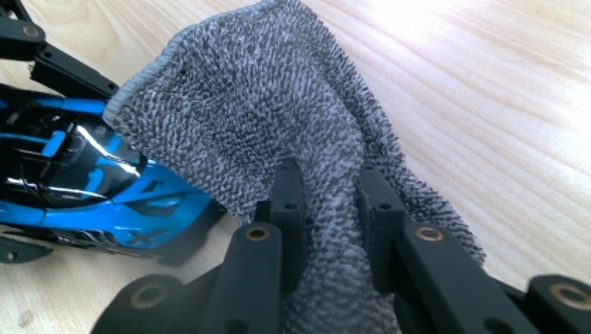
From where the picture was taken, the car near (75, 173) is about one hundred twenty millimetres away.
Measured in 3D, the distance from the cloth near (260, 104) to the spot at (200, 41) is thirty millimetres.
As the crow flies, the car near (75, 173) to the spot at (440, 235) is one hundred twenty-nine millimetres.
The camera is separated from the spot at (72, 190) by one hundred seventeen millimetres.
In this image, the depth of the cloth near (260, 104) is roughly one hundred thirteen millimetres.
